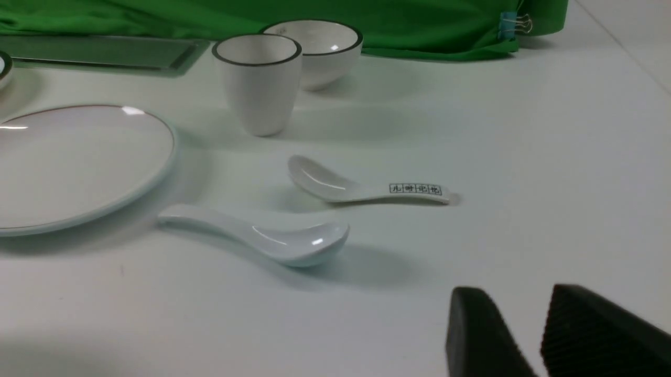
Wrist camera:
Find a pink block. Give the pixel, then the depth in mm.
No pink block visible
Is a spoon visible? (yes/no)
Yes
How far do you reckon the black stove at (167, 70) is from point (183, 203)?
Black stove not visible
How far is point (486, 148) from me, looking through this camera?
About 446 millimeters
